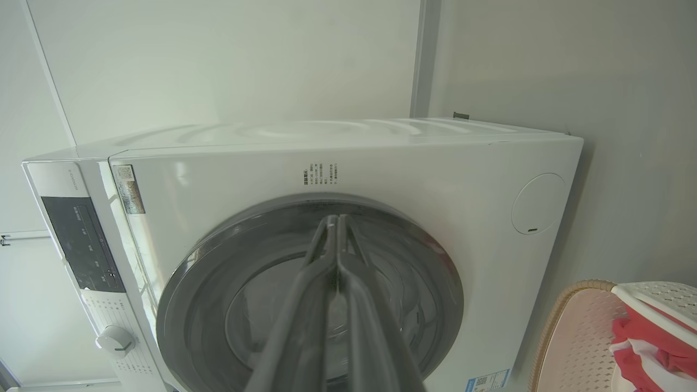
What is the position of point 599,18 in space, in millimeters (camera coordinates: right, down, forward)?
(417, -332, 412)

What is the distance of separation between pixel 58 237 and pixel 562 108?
0.93 m

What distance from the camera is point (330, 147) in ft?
1.25

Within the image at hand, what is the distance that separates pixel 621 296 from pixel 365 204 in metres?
0.32

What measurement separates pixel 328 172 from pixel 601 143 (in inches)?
18.15

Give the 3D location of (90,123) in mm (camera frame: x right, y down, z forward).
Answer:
(-821, -302, 816)

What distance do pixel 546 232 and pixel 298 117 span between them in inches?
31.24

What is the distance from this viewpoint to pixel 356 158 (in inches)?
15.37

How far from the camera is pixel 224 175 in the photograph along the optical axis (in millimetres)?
370

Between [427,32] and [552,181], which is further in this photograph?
[427,32]

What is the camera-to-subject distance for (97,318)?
1.570 ft

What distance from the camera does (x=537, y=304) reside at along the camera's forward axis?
0.58 m

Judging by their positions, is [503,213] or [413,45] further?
[413,45]

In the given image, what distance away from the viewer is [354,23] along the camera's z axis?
33.25 inches

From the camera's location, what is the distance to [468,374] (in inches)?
24.16

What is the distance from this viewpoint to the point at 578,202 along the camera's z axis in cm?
48.2

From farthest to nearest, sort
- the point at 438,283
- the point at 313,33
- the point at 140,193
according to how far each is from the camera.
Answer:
1. the point at 313,33
2. the point at 438,283
3. the point at 140,193

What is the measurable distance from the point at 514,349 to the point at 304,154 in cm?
64.4

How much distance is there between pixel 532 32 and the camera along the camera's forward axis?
1.811ft

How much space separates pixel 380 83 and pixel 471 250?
0.70 m

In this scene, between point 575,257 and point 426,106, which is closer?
point 575,257

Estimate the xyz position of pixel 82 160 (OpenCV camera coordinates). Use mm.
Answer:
(-378, -81, 364)

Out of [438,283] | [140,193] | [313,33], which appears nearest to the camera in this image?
[140,193]
